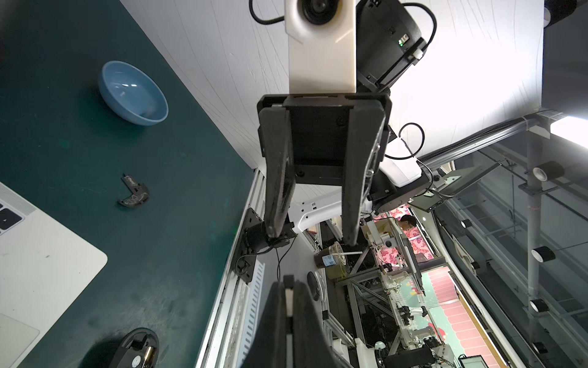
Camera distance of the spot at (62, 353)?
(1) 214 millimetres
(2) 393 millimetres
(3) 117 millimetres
1
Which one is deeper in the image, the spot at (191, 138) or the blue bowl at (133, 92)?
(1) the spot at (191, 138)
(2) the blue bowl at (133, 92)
1
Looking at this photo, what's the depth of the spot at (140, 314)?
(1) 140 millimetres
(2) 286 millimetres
2
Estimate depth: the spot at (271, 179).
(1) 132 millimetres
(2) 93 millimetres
1
